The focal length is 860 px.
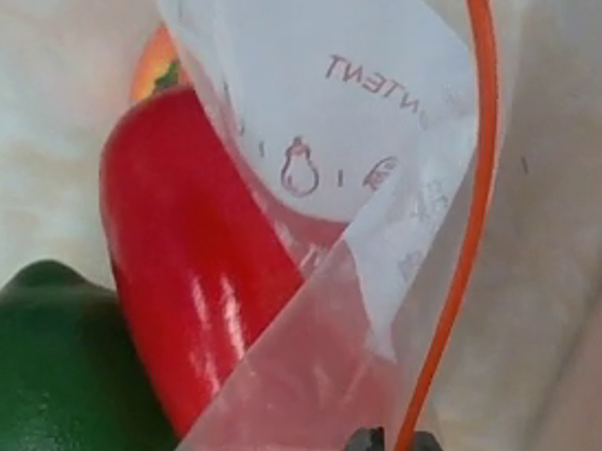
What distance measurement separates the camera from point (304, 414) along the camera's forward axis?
0.19 meters

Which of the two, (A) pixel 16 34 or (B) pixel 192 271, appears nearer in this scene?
(B) pixel 192 271

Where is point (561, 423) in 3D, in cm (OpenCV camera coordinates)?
(9.7, 7.3, 30.7)

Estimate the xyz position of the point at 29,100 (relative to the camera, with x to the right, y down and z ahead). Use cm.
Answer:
(-9.5, -4.3, 32.6)

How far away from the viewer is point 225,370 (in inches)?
7.74

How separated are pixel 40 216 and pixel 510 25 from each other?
18.6 cm

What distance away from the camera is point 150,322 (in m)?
0.20

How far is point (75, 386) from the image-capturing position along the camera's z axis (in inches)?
8.78

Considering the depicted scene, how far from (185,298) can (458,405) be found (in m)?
0.16

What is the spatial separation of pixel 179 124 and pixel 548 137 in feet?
0.54

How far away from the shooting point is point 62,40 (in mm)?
326

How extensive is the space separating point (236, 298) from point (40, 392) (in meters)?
0.06

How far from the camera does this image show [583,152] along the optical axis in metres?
0.32

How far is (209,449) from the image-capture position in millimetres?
196

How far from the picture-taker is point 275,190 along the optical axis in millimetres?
202

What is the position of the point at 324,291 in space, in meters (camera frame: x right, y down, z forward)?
(0.005, 0.015, 0.190)

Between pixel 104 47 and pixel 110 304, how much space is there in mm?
122

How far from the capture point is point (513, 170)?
323 millimetres
